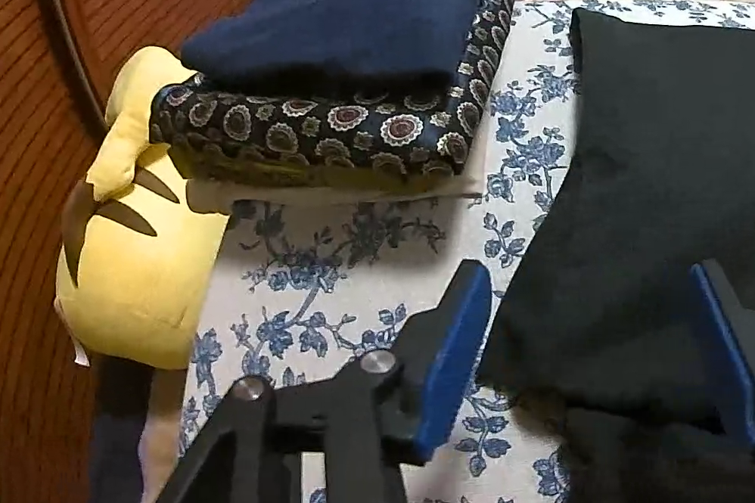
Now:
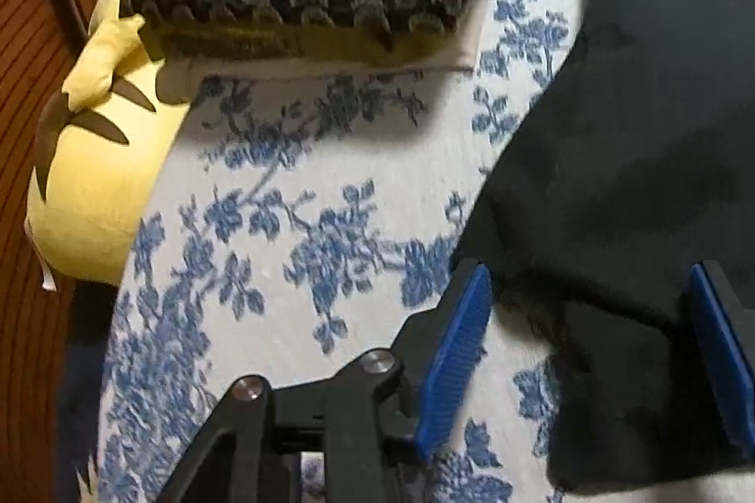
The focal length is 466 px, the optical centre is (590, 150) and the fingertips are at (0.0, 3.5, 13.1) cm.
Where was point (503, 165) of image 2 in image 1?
[514, 287]
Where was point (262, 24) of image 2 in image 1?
[289, 164]
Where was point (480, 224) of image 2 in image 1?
[496, 344]
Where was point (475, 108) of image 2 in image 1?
[486, 234]
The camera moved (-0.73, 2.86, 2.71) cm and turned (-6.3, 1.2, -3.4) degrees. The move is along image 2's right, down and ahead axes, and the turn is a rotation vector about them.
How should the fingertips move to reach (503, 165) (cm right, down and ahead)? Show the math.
Match in image 1: (514, 287)
Lens distortion: too large to triangulate
Depth by eye ≈ 14.9 cm
Right of the camera = (x − centre x) × depth ÷ focal length = (503 − 590) × 14.9 ÷ 466 = -2.8 cm
Down from the camera = (y − centre y) × depth ÷ focal length = (165 − 150) × 14.9 ÷ 466 = 0.5 cm
Offset = (right, down, depth) − fingertips = (-2.8, 0.5, 14.9) − (0.0, 3.5, 13.1) = (-2.8, -3.0, 1.8) cm
Is that point where the fingertips would close? no
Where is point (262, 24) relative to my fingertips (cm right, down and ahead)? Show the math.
Match in image 1: (289, 164)
Lens distortion: too large to triangulate
Depth by eye ≈ 14.7 cm
Right of the camera ≈ -13.1 cm
Down from the camera ≈ -5.0 cm
Offset = (right, down, depth) − fingertips = (-13.1, -5.0, 14.7) − (0.0, 3.5, 13.1) = (-13.1, -8.5, 1.6) cm
Is that point where the fingertips would close? no
